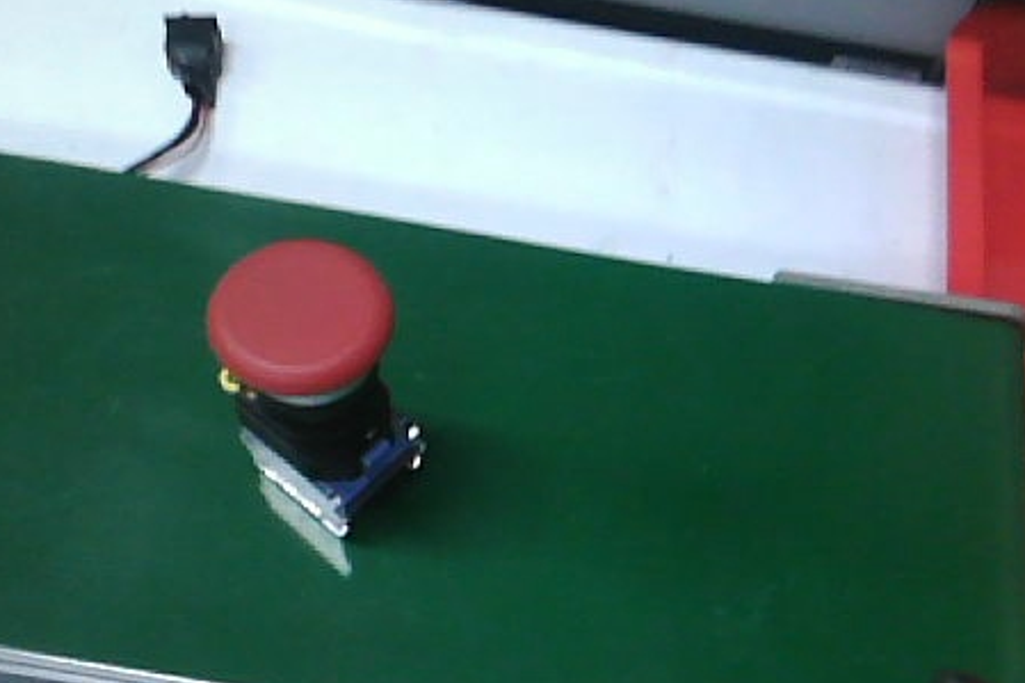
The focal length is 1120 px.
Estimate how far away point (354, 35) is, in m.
0.465
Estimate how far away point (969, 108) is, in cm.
43.0
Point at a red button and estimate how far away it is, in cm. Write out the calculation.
Position in the image: (300, 316)
Endpoints: (208, 317), (393, 317)
Size in pixels = 393 − 208 = 185 px
Physical size ≈ 3.6 cm
Distance = focal length × physical size / size in pixels = 1120 × 3.6 / 185 = 21.8 cm
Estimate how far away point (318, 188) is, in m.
0.425
